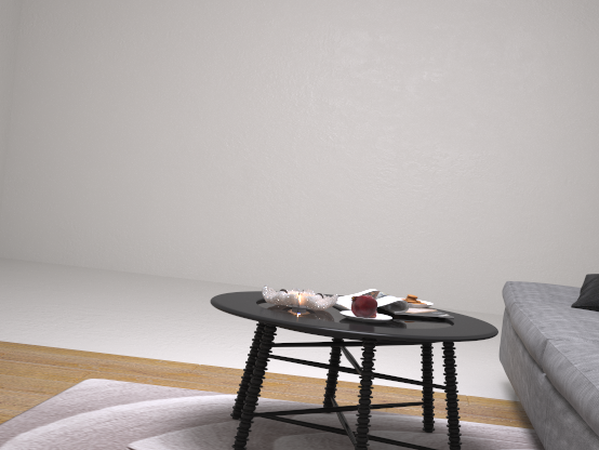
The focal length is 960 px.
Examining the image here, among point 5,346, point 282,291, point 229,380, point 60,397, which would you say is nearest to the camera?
point 282,291

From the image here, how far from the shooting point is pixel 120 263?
817 centimetres

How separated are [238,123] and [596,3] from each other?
3096mm

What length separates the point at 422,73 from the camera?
7.83 metres

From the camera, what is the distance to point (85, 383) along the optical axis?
368 cm

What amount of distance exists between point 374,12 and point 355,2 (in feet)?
0.59

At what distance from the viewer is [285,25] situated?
7956 millimetres

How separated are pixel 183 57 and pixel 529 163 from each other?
299 cm

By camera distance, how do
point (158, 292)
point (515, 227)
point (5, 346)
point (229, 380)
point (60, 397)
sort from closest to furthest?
point (60, 397) < point (229, 380) < point (5, 346) < point (158, 292) < point (515, 227)

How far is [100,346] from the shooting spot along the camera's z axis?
4592 millimetres

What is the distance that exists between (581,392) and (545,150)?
563 centimetres

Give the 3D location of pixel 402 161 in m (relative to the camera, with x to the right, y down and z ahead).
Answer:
(0.85, -0.52, 7.86)

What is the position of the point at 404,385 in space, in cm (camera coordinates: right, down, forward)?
(48, 73, 433)

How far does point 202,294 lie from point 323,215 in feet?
4.54

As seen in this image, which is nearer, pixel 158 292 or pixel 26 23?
pixel 158 292

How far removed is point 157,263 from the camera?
8.13 meters

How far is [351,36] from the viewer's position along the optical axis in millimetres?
7892

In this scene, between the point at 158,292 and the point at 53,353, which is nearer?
the point at 53,353

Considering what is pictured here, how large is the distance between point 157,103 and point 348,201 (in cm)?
178

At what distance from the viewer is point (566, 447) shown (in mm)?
2500

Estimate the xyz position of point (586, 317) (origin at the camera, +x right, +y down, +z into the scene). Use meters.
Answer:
(1.10, 0.35, 3.59)

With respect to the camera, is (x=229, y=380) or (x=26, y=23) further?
(x=26, y=23)

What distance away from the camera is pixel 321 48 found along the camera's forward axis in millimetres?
7920
